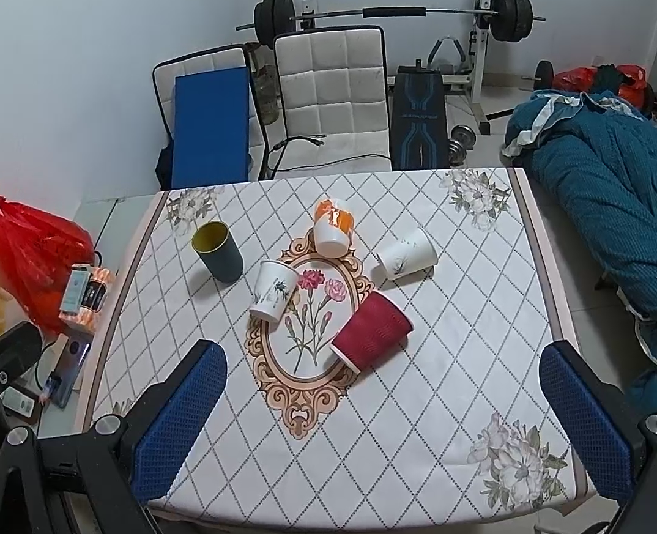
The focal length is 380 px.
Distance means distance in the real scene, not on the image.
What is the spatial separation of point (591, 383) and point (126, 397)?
27.83 inches

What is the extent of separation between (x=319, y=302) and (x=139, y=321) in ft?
1.203

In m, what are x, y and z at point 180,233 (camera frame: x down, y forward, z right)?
(-0.069, 0.798, -0.334)

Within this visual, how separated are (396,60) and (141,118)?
165.4 cm

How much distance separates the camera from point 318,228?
667 mm

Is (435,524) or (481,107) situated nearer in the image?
(435,524)

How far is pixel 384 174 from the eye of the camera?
0.811m

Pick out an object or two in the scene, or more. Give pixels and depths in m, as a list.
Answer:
- dark green cup (219, 251): 0.623 m
- red ribbed cup (372, 334): 0.533 m
- orange-and-white cup (332, 225): 0.658 m
- white floral cup (273, 291): 0.608 m

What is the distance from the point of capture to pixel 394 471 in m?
0.472

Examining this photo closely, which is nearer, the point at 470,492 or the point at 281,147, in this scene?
the point at 470,492

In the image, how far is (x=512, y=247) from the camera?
652 mm

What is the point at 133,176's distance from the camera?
120.7 centimetres

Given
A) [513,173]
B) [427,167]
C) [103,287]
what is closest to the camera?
[103,287]

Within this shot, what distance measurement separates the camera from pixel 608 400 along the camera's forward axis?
0.234 feet

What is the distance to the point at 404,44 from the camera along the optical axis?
2.032 m

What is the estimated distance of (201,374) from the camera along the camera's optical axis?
0.351 feet

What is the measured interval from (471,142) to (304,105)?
3.250 ft

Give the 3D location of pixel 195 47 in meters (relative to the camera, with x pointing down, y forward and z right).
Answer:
(-1.018, 1.506, -0.676)
